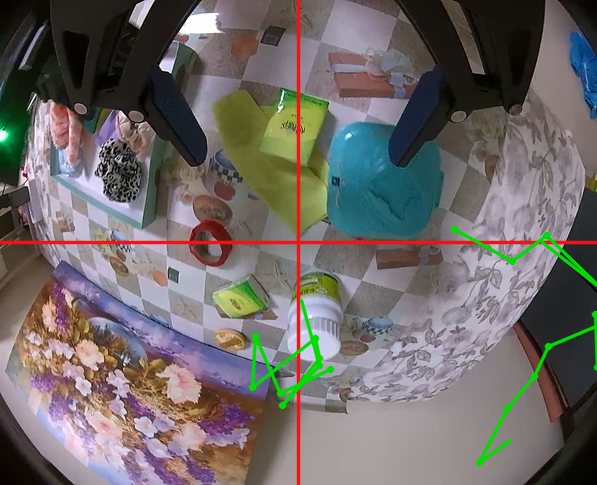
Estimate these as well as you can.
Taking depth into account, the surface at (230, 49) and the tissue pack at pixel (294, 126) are 12.1 cm apart.
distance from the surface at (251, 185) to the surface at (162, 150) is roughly 11.9 cm
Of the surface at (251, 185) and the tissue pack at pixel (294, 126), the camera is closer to the tissue pack at pixel (294, 126).
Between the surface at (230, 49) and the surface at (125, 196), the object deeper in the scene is the surface at (125, 196).
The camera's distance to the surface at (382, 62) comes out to 17.5 cm.
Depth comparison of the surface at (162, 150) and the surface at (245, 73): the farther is the surface at (162, 150).
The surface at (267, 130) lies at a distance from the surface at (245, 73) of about 7.8 cm.
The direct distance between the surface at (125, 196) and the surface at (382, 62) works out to 33.9 cm.
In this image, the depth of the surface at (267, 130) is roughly 18.9 cm.
